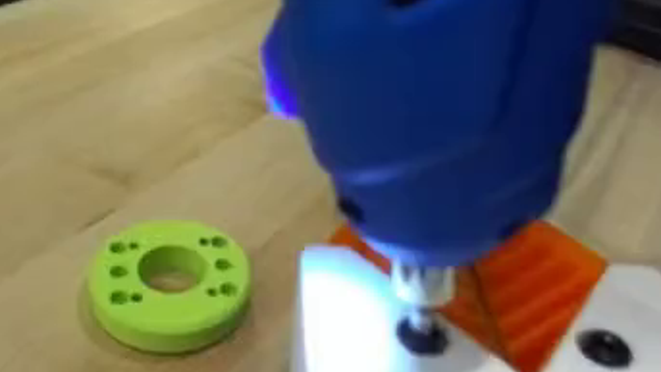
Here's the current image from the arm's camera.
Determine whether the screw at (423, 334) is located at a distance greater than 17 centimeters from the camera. no
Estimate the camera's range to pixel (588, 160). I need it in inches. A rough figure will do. ~21 inches
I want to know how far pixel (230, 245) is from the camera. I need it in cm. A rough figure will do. ~38 centimeters
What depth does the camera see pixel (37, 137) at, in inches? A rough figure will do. ~18 inches
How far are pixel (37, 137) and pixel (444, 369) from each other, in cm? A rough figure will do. ~43 centimeters
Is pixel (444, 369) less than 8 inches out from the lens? yes
